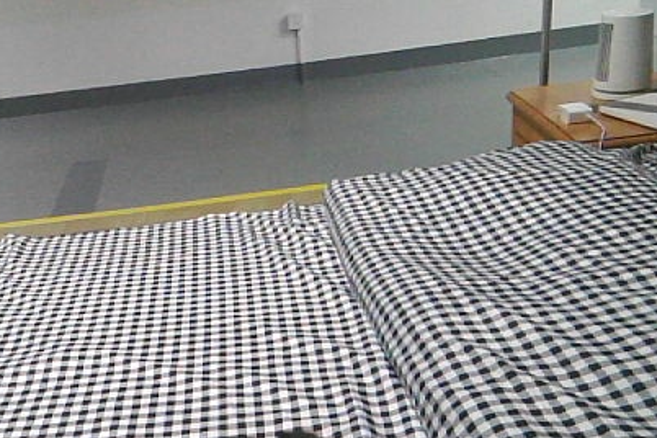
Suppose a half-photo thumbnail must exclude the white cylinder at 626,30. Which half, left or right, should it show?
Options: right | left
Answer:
left
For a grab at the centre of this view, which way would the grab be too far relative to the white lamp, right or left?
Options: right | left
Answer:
left
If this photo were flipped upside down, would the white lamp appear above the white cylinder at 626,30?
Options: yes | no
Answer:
yes
